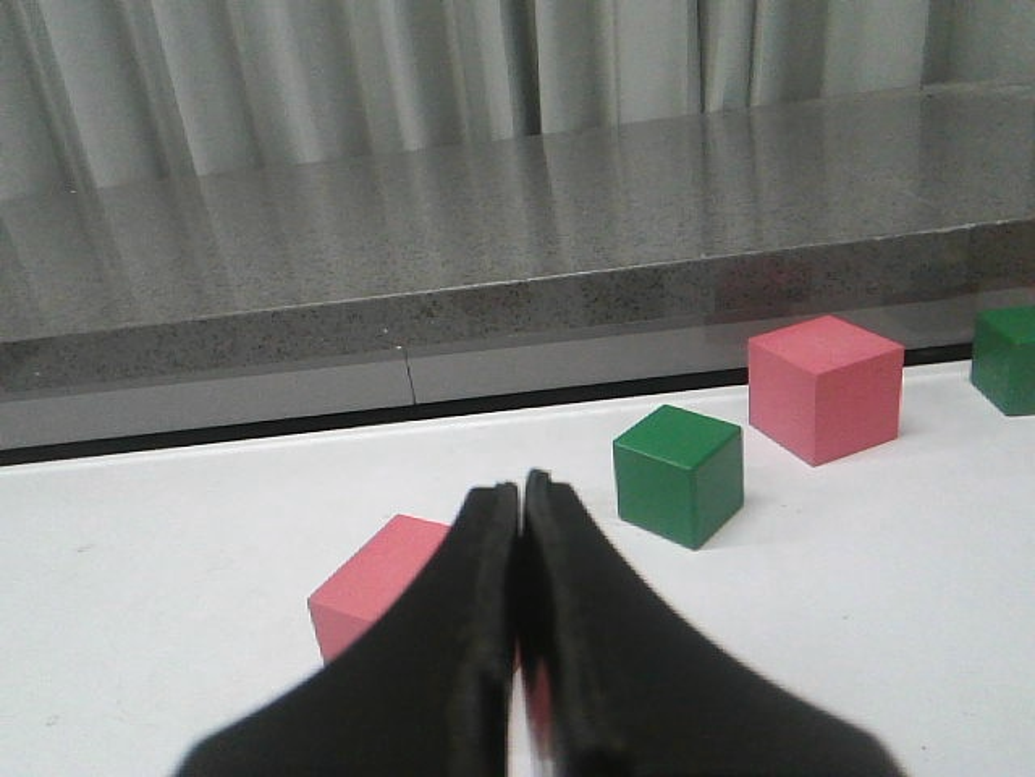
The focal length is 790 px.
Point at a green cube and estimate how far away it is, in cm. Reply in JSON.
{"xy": [681, 457], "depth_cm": 39.0}
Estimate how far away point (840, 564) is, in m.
0.379
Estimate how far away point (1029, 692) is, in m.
0.302
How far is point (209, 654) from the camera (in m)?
0.379
